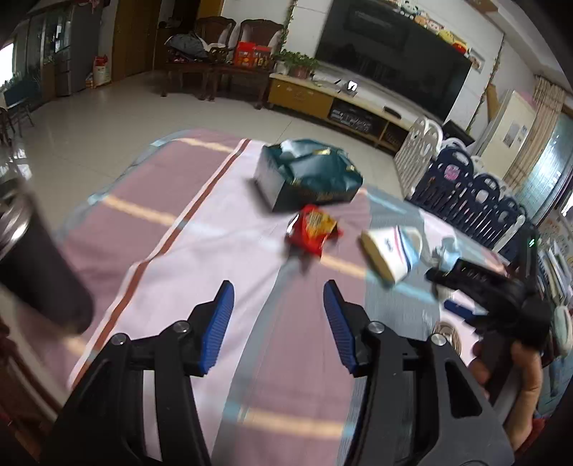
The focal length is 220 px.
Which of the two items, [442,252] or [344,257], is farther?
[442,252]

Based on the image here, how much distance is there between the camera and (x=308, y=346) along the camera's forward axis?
0.205 m

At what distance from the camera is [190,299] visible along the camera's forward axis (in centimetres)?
20.8

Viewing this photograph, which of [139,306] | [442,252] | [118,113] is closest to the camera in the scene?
[139,306]

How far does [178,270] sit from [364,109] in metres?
2.244

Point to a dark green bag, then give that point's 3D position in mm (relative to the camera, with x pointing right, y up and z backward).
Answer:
(308, 176), at (44, 77, -303)

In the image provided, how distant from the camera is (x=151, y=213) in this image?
0.271 metres

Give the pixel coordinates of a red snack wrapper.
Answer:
(312, 231)

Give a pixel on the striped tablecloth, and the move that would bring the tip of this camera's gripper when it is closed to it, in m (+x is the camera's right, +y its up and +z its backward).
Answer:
(201, 229), offset (-0.098, 0.036, -0.142)

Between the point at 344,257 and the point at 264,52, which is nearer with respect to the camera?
the point at 344,257

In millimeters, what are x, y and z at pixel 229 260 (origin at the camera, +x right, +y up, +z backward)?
(-55, -34, -250)

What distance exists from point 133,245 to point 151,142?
1479mm

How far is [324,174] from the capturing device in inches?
12.47

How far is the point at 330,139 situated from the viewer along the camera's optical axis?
1.871 meters

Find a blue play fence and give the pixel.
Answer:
[469,194]

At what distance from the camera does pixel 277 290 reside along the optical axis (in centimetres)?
23.9

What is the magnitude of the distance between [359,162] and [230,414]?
73.37 inches

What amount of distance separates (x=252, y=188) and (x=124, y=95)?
3.021m

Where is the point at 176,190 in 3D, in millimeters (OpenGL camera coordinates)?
(-156, 62, -311)

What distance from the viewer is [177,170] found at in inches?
13.38

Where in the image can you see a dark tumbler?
(32, 265)

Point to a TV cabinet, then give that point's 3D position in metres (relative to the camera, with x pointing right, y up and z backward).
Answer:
(315, 99), at (0.367, 1.259, -1.825)

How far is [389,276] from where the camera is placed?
0.278 metres
